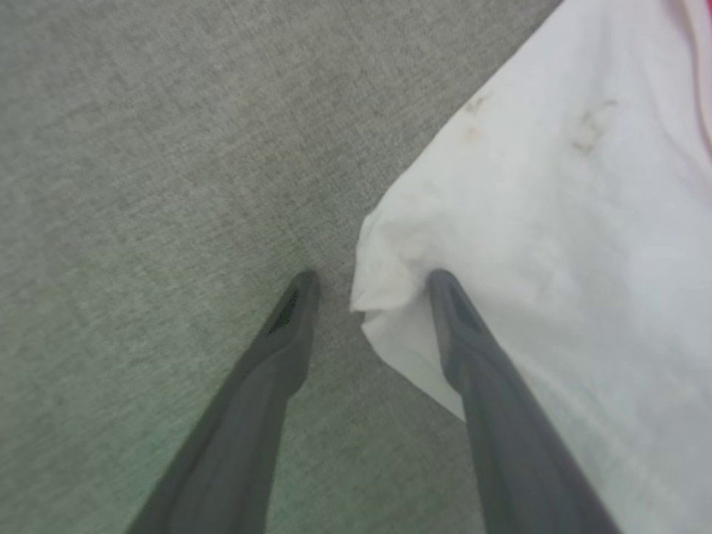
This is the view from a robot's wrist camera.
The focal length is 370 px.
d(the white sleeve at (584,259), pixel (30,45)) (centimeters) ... 16
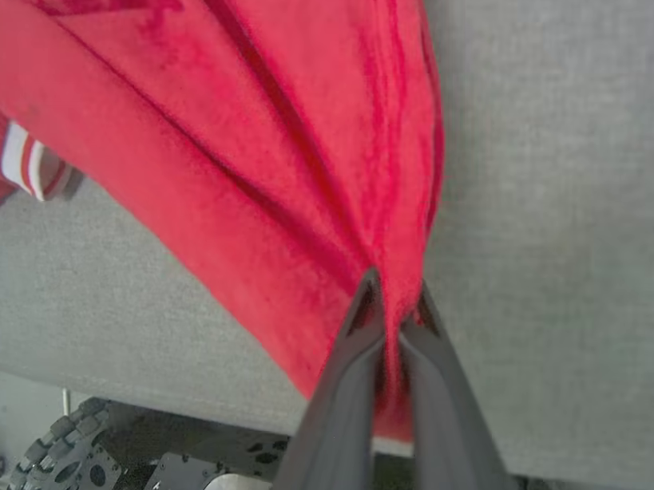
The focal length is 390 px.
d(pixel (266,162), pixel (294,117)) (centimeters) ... 2
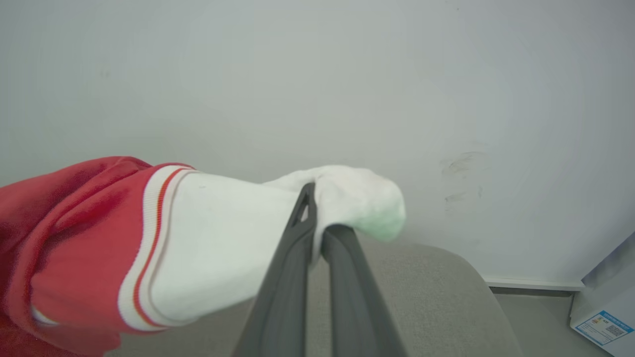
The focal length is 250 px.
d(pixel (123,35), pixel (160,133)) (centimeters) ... 19
